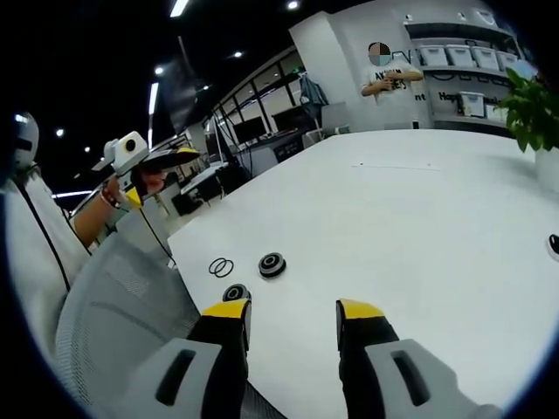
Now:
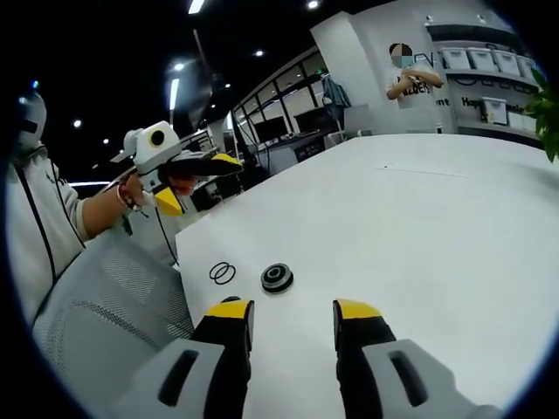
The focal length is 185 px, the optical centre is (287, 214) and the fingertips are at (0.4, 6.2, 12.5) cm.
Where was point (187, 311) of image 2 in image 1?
[192, 303]
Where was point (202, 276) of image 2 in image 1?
[201, 272]
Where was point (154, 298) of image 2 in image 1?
[156, 294]
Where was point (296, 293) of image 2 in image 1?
[290, 278]
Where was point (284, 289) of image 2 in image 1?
[279, 273]
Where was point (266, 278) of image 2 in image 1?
[263, 265]
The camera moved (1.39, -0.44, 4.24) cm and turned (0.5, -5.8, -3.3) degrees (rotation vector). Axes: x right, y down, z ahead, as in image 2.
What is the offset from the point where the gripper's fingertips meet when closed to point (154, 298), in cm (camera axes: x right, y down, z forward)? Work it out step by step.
Match in image 1: (156, 294)
Lens distortion: too large to triangulate
Estimated depth ≈ 22.8 cm
Right of the camera ≈ -22.5 cm
Down from the camera ≈ 14.1 cm
From the fingertips = (right, down, depth) - fingertips = (-22.5, 14.1, 22.8) - (0.4, 6.2, 12.5) = (-22.9, 7.9, 10.3) cm
Is that point where the fingertips would close? no
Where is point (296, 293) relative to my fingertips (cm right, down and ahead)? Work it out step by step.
Match in image 1: (290, 278)
Lens distortion: too large to triangulate
Estimated depth ≈ 21.5 cm
Right of the camera ≈ 1.1 cm
Down from the camera ≈ 9.8 cm
From the fingertips = (right, down, depth) - fingertips = (1.1, 9.8, 21.5) - (0.4, 6.2, 12.5) = (0.7, 3.6, 9.0) cm
Is that point where the fingertips would close? no
